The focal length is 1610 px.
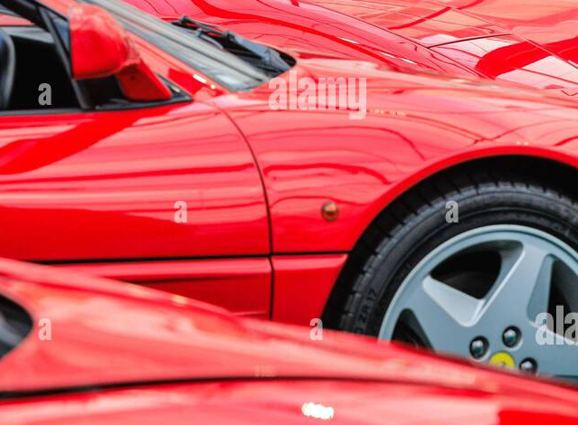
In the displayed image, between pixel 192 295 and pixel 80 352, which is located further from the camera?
pixel 192 295

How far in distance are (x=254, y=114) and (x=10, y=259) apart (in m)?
0.55

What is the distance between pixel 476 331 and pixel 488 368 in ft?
3.05

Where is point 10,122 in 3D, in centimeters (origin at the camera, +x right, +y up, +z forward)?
(-51, 17, 297)

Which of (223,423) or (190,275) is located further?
(190,275)

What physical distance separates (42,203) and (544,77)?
1.61 meters

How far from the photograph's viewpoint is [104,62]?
287 cm

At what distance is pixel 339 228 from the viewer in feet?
9.82

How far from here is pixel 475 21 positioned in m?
4.34

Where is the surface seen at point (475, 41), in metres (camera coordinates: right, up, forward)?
(0.48, 0.45, 4.17)

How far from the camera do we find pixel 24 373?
177 centimetres

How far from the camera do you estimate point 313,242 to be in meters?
2.98

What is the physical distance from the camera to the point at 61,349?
1874 millimetres

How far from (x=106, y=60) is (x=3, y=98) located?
0.96 feet

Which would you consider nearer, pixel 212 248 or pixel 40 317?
pixel 40 317

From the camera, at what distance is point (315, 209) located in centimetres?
298

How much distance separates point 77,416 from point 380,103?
5.23 feet

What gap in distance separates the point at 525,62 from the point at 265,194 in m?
1.34

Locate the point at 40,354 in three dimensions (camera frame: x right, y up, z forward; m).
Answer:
(-0.28, -0.16, 1.84)

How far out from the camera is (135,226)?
2902 mm

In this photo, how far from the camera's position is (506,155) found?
314cm
